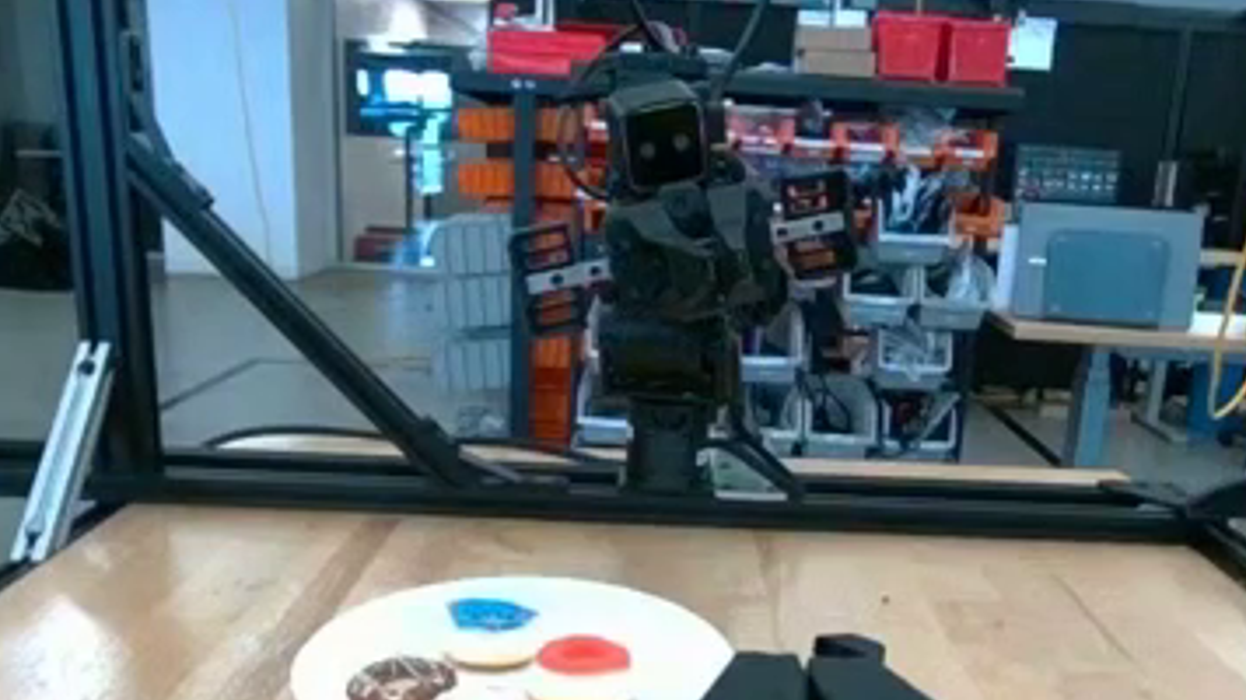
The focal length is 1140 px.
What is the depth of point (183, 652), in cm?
54.0
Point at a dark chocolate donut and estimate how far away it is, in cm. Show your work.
Location: (397, 684)
Opposite edges: (348, 682), (453, 682)
Apparent size = 453 - 348 = 105 px
Real size ≈ 4.5 cm
Depth = focal length × real size / apparent size = 1140 × 4.5 / 105 = 48.9 cm
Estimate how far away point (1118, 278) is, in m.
2.17
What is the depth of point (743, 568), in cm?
68.3
